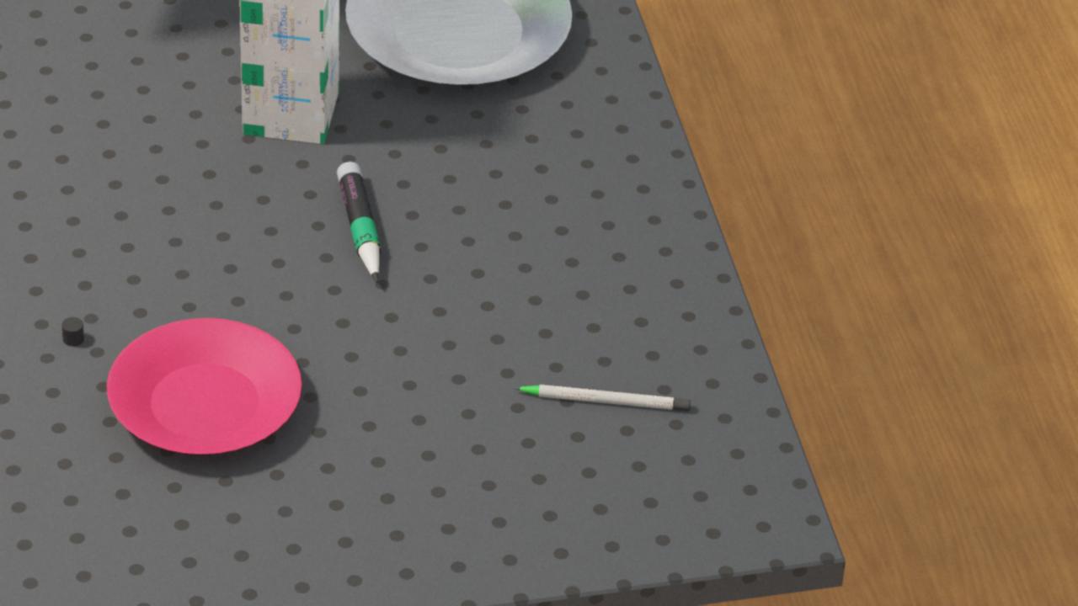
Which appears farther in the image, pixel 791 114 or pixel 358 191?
pixel 791 114

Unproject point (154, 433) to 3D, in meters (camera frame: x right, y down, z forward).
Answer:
(-0.279, 0.094, 2.609)

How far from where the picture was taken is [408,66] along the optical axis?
2.924 meters

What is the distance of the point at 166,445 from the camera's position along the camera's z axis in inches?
101.92

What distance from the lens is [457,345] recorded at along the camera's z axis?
270.7 cm

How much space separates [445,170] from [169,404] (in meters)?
0.340

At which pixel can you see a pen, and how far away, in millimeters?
(608,397), 2662 millimeters

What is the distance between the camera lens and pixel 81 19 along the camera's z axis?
9.752 ft

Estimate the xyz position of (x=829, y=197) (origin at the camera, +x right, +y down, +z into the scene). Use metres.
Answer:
(0.311, -0.113, 3.837)

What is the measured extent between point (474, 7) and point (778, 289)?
82.4cm

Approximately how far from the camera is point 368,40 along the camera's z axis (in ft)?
9.646

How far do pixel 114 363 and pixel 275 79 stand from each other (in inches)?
11.99

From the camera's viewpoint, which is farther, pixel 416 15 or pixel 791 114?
pixel 791 114

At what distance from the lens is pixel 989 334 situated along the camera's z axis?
3691 mm

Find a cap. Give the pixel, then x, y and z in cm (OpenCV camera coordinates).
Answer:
(72, 332), at (-34.7, 2.2, 267.9)

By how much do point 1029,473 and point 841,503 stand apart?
0.195 meters

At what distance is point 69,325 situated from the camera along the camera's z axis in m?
2.683

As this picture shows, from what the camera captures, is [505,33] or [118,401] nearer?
[118,401]

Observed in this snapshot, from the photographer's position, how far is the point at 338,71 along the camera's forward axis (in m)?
2.899
